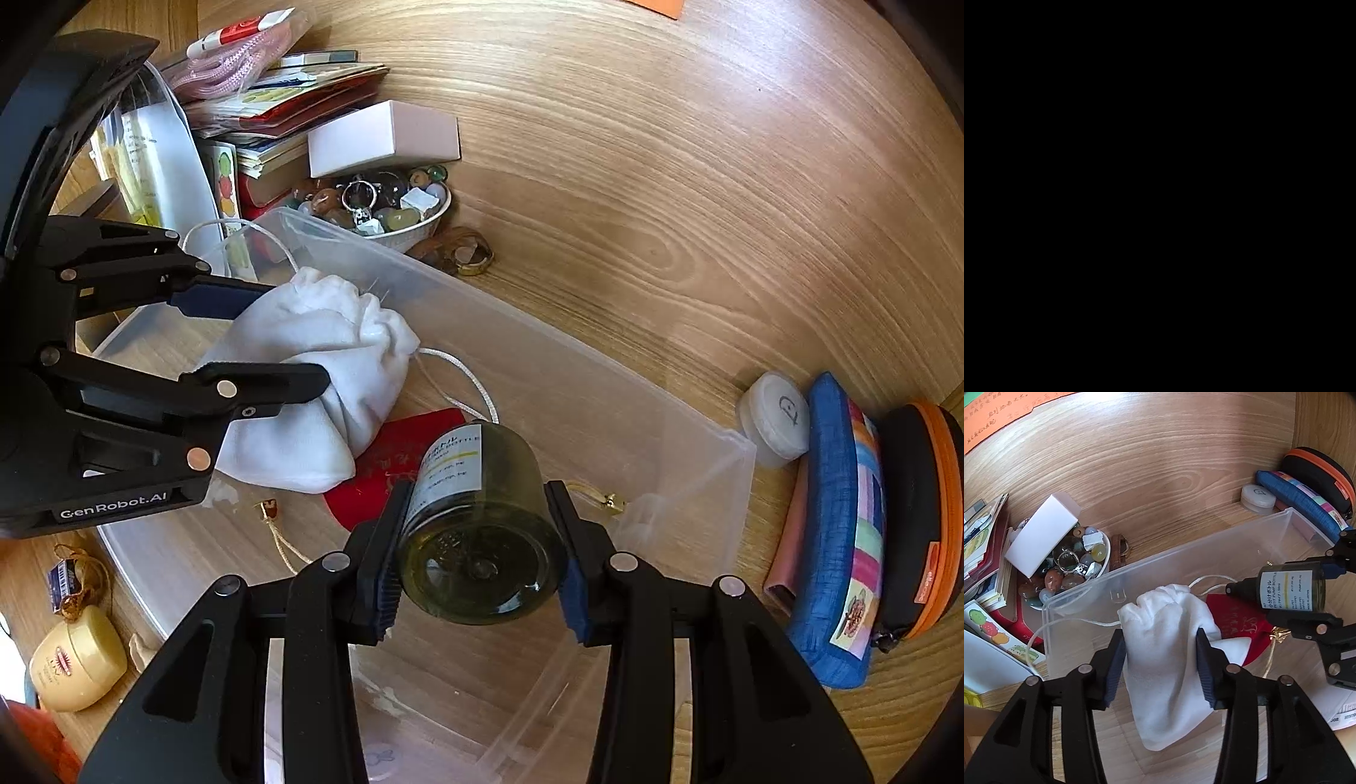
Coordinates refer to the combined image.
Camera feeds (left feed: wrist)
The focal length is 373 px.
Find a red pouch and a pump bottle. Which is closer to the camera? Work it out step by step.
Red pouch: at (392, 464), depth ~ 16.1 cm
Pump bottle: at (482, 513), depth ~ 8.1 cm
Depths: 8.1 < 16.1
Closer: pump bottle
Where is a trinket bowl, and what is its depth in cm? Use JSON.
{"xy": [386, 210], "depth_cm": 19.7}
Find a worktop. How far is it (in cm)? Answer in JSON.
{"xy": [663, 210], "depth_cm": 18.4}
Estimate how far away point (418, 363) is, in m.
0.197
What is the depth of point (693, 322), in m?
0.225
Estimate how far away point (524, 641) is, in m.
0.137
